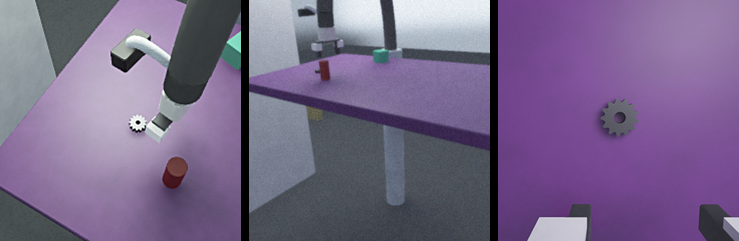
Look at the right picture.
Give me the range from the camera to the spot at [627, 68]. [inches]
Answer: 6.9
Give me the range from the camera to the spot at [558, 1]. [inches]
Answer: 6.6
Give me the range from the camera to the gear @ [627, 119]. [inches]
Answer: 6.6
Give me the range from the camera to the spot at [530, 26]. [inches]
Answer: 6.6
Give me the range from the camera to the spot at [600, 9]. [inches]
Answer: 6.7
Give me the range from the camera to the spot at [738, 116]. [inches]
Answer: 7.3
